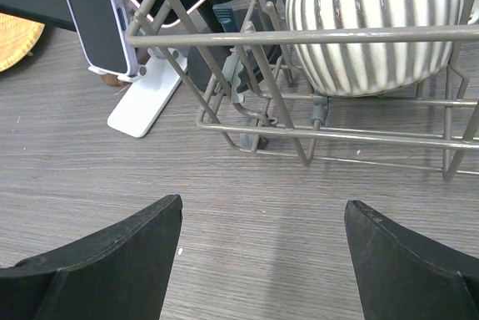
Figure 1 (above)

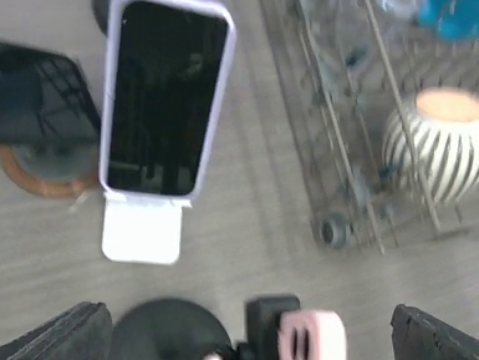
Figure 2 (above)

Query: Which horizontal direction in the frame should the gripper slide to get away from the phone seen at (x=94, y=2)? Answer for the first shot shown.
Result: right
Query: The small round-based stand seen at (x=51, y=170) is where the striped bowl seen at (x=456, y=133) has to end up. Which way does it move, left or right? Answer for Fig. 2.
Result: left
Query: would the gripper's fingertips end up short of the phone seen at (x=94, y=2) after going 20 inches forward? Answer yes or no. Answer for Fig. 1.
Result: No.
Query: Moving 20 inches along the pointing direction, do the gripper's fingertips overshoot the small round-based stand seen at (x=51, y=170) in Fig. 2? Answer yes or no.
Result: Yes.
